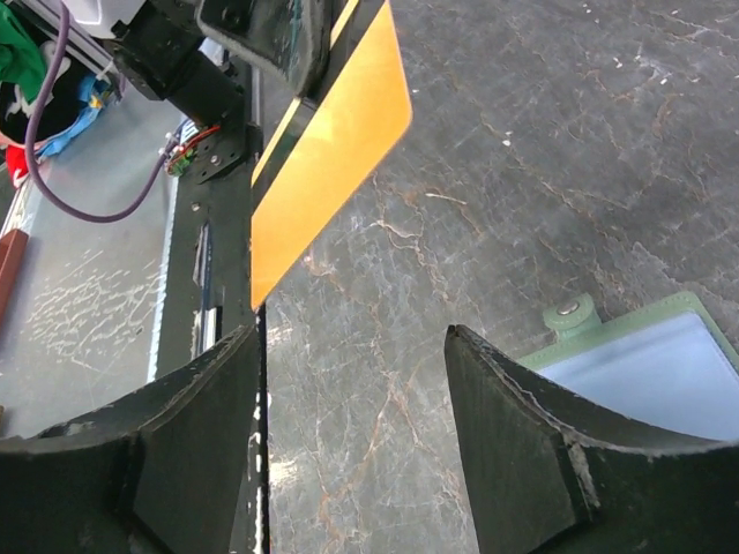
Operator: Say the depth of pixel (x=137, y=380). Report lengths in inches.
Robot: Approximately 16.9 inches.
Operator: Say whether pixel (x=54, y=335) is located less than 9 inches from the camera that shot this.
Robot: No
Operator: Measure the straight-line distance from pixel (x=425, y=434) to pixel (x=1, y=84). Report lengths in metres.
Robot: 0.912 metres
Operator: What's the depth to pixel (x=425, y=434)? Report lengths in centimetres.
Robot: It's about 27.2 centimetres away.
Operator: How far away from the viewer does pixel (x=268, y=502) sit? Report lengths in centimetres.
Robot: I'd estimate 30.7 centimetres.
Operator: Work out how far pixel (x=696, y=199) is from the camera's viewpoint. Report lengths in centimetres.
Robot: 24.9 centimetres, roughly.
